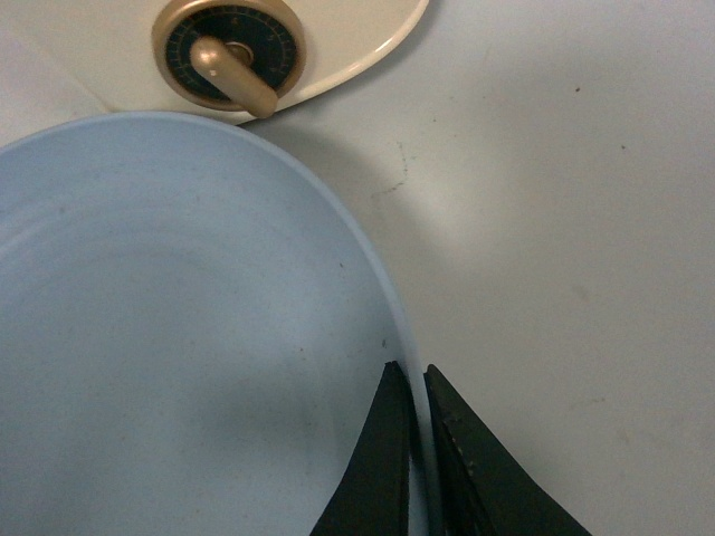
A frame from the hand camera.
Camera-to-pixel 192,308 range?
Answer:
5.4 inches
Can you measure the knob at 228,56 to pixel 192,308?
Answer:
2.9 inches
Which is at less depth: the knob at 228,56 or pixel 382,484?
Answer:
pixel 382,484
How far from the camera would you say pixel 65,235 is?
Answer:
6.0 inches
Between pixel 223,32 and pixel 652,79, which is nearer the lens?
Answer:
pixel 223,32
